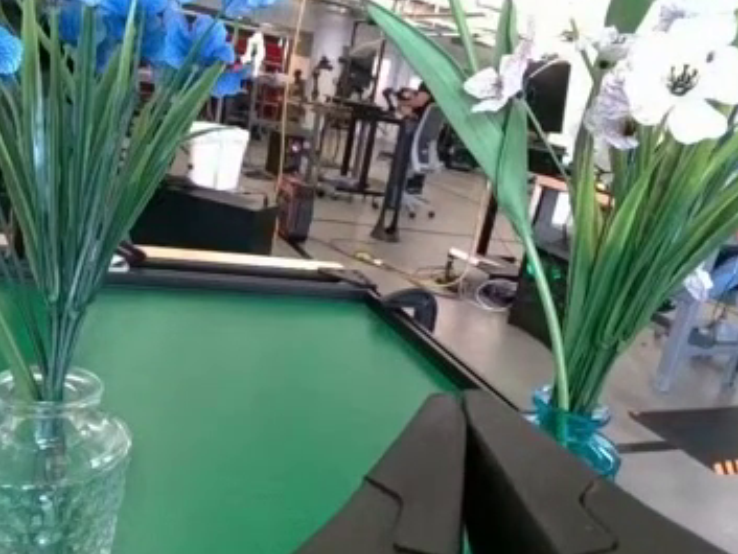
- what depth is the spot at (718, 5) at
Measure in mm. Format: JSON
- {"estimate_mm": 221}
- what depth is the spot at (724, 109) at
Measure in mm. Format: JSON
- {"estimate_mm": 218}
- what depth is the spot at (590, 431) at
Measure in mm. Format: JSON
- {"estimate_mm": 288}
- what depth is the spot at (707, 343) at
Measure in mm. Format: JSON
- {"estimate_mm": 3521}
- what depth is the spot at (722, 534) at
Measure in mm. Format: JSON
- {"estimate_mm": 2083}
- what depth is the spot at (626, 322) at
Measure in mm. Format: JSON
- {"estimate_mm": 279}
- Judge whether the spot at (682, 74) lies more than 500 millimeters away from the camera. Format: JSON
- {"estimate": false}
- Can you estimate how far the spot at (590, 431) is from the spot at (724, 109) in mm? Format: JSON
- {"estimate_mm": 141}
